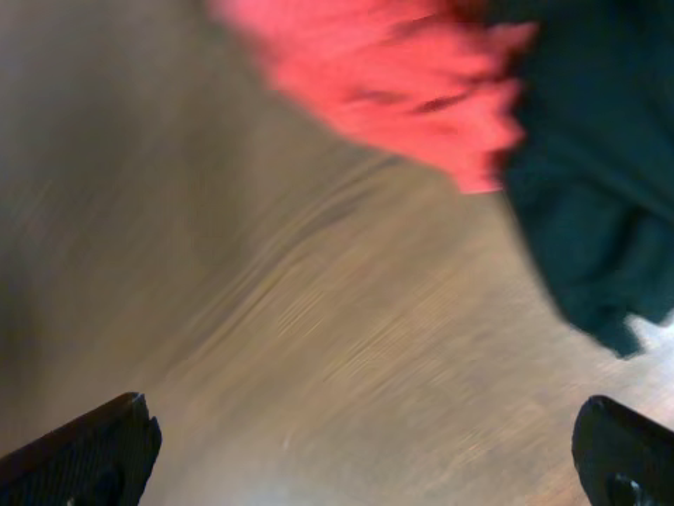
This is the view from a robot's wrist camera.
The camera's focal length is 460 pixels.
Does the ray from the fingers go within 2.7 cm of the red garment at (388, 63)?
no
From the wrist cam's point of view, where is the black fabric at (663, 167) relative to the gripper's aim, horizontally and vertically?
16.6 cm to the right, 0.9 cm up
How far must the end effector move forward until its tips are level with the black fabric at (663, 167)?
roughly 17.9 cm
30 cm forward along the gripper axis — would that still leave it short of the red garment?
no
